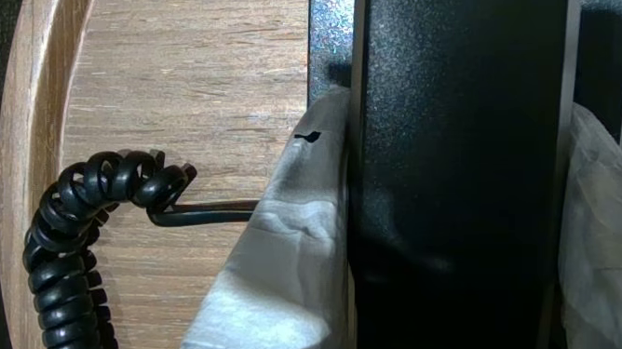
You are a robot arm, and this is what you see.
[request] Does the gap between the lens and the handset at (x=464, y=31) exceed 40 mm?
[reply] Yes.
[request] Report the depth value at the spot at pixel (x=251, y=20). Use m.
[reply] About 0.183 m.
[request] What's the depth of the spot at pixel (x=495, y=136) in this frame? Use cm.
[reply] About 9.6 cm.
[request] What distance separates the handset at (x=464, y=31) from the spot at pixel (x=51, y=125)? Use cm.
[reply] About 14.5 cm.
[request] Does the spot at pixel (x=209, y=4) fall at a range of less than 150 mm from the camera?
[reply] No.
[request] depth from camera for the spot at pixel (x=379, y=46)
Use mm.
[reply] About 98 mm.
